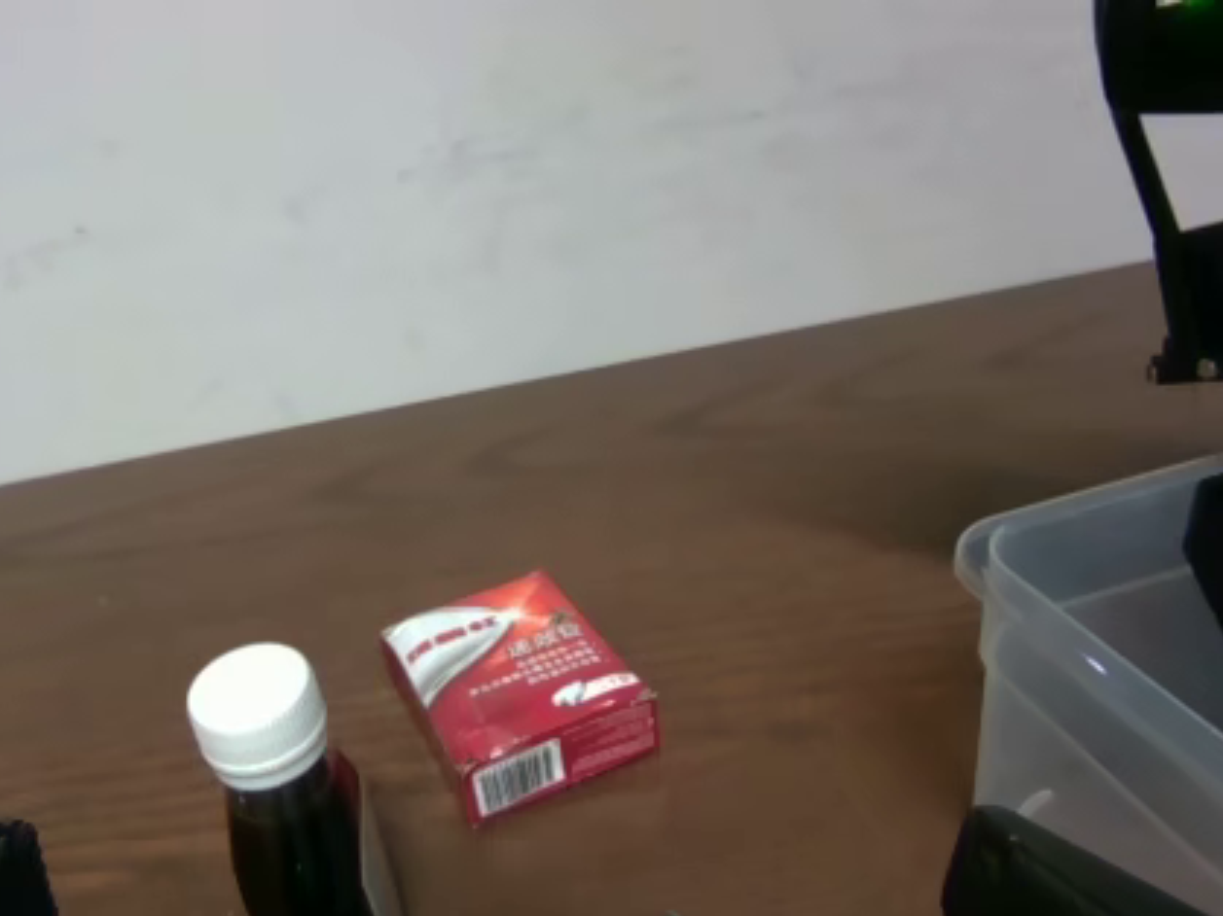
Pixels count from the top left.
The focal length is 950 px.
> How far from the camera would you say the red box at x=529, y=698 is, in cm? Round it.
32cm or so.
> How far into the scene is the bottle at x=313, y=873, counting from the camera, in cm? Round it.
It's roughly 23cm from the lens.
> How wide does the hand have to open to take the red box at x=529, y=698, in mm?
Close to 67mm.
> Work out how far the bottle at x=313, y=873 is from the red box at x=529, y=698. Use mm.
Estimated: 106mm.
